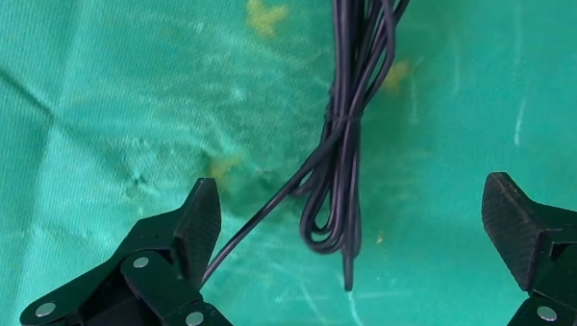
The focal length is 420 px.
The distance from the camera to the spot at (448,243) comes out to 20.6 cm.
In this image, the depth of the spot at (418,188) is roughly 19.0 cm.
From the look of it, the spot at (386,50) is 15.1 cm from the camera.
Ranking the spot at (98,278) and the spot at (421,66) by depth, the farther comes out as the spot at (421,66).
